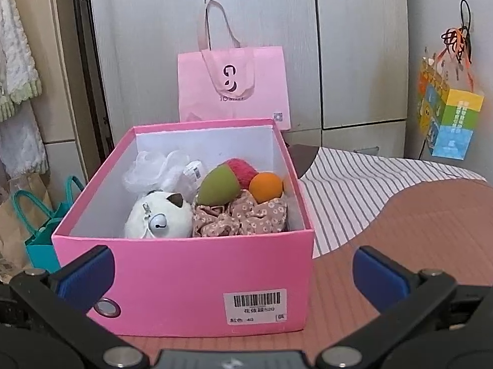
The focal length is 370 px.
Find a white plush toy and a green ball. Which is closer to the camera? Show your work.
White plush toy: at (160, 215), depth ≈ 36.8 cm
Green ball: at (221, 188), depth ≈ 41.7 cm
Depths: 36.8 < 41.7
Answer: white plush toy
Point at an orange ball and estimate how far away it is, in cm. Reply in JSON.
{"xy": [265, 186], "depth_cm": 42.5}
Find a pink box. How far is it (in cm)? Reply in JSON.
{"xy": [202, 285], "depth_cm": 27.2}
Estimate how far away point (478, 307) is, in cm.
6.7
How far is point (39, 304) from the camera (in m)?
0.074
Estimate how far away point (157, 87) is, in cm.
113.7
